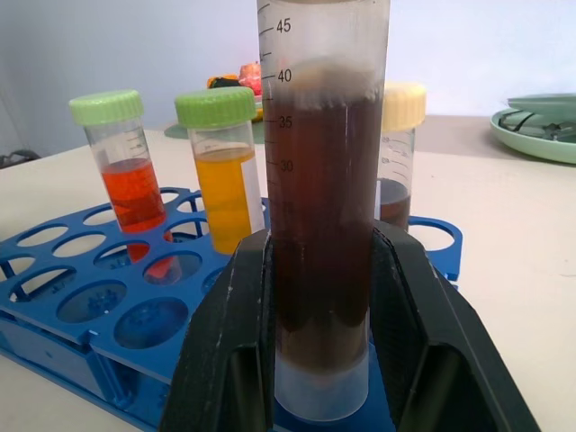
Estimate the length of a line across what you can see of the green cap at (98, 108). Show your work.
Physical size ≈ 3.4 cm
Edge pixels: (72, 113), (141, 101)
Size in pixels = √((141 - 72)² + (113 - 101)²) = 70 px
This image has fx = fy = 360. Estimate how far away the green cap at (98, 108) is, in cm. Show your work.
Depth = focal length × physical size / size in pixels = 360 × 3.4 / 70 = 17.5 cm
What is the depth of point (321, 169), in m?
0.075
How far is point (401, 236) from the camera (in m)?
0.084
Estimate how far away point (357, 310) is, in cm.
8.8
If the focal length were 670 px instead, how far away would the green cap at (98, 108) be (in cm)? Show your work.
Depth = focal length × physical size / size in pixels = 670 × 3.4 / 70 = 32.5 cm
